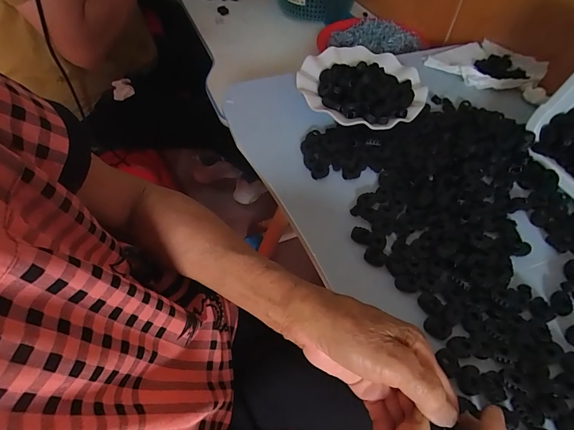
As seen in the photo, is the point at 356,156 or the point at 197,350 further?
the point at 356,156

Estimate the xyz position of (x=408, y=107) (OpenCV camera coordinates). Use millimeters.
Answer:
(162, -144, 437)

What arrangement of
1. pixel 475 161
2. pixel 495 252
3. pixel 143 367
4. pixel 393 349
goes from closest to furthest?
pixel 393 349 → pixel 143 367 → pixel 495 252 → pixel 475 161

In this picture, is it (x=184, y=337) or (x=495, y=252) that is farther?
(x=495, y=252)

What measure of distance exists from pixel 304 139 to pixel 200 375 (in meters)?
0.296

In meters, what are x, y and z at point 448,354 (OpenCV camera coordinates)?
(0.136, 0.118, 0.275)

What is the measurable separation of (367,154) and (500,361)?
24.9cm

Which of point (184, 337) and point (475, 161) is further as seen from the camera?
point (475, 161)

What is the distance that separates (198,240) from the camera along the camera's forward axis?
28.6 cm

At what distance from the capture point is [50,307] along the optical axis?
17.4 centimetres

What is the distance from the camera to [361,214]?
362mm

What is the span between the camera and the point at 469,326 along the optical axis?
290 millimetres

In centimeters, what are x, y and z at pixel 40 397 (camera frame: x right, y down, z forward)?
(-12.2, 9.0, 16.2)

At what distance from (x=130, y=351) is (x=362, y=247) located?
0.227 metres

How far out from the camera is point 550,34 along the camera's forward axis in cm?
56.5

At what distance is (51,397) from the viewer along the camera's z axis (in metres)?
0.168

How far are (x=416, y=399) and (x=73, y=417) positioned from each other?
19.9 centimetres

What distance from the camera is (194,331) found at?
0.288 m

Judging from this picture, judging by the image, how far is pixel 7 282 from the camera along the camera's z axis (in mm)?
153

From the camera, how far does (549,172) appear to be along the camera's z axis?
0.384 metres

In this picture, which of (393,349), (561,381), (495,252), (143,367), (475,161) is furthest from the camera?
(475,161)

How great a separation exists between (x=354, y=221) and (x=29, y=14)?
639 mm

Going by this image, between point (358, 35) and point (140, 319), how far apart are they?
72.2cm
